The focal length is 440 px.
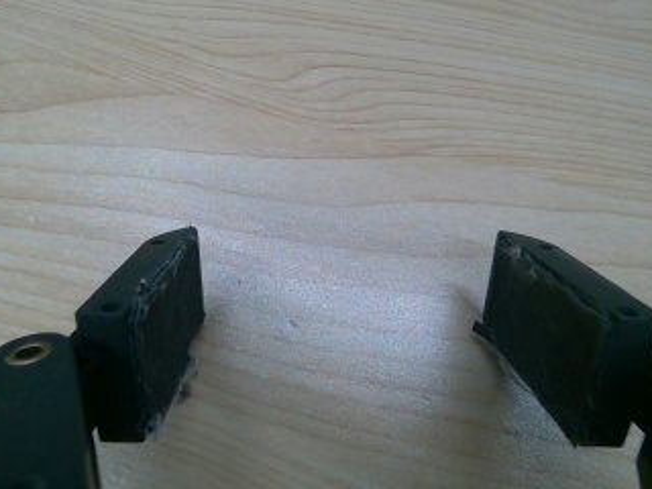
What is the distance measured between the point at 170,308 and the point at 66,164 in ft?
0.250

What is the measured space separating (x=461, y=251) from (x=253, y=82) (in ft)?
0.273

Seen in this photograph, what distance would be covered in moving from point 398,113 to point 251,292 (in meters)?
0.072

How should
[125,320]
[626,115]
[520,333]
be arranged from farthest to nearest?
[626,115] → [520,333] → [125,320]

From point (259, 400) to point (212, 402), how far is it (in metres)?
0.010

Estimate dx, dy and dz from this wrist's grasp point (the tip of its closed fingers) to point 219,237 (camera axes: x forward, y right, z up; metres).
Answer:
(0.002, -0.032, 0.008)

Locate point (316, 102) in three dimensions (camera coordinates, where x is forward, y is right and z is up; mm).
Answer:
(138, -3, 44)

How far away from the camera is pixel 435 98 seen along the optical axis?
0.140 m

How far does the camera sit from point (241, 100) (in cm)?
13.7

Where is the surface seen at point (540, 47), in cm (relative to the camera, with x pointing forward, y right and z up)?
(15.4, 7.4, 6.7)

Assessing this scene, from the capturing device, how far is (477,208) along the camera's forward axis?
0.398ft

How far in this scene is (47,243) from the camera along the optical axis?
11.1 cm

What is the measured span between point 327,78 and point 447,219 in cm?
6.1

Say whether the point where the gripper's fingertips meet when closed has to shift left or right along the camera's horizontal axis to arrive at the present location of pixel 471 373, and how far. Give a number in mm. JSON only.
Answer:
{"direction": "right", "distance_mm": 28}

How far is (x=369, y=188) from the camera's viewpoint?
4.84 inches

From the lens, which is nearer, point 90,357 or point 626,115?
point 90,357

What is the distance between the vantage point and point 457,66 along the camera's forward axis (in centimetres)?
14.8

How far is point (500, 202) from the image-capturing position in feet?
0.402

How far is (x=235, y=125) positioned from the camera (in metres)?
0.132

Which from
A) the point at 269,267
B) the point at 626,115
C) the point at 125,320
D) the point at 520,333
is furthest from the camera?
the point at 626,115

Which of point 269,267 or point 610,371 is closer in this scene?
point 610,371

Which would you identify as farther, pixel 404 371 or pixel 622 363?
pixel 404 371

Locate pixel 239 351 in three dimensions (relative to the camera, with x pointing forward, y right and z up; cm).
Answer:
(10.0, -2.0, -2.4)

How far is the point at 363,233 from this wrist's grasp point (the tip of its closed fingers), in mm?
11

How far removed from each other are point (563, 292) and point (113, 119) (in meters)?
0.127

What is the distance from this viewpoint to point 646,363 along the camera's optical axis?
0.211ft

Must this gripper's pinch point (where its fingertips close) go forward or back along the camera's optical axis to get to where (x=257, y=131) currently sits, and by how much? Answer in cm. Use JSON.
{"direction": "forward", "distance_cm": 1.9}
